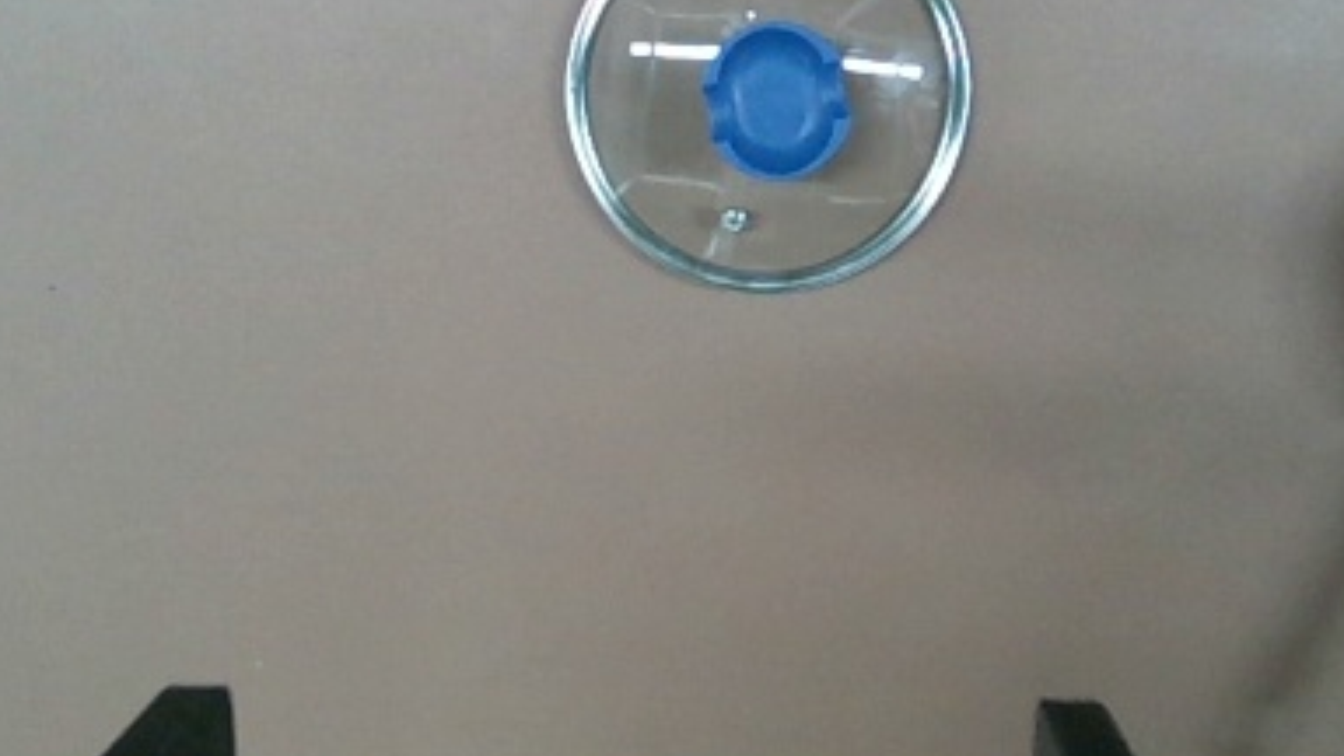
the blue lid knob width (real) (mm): 55
